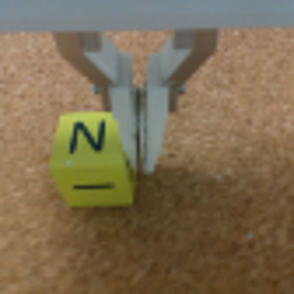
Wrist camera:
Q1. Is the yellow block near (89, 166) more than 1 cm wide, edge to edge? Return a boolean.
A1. True

